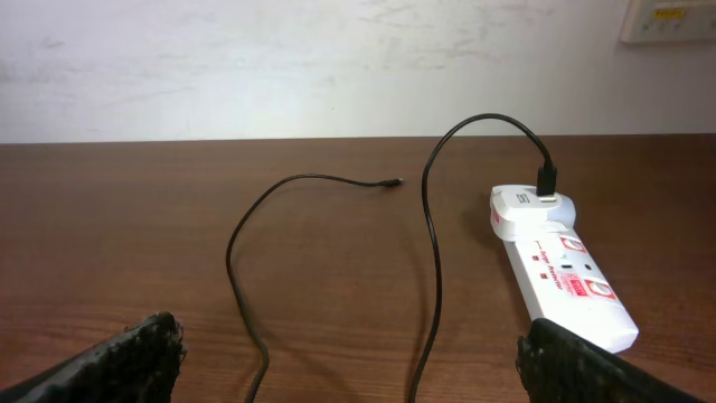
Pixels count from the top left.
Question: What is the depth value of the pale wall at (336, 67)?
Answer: 57.1 centimetres.

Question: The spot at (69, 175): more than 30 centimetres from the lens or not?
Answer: Yes.

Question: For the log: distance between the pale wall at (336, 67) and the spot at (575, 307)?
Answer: 46.0 centimetres.

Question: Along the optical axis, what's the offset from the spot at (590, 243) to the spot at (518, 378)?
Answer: -11.4 centimetres.

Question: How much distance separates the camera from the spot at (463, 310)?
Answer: 31.0 centimetres.

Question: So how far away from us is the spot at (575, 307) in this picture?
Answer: 27.4 centimetres.

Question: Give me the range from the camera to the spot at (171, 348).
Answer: 9.1 centimetres.

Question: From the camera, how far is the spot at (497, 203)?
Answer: 34.8 centimetres.

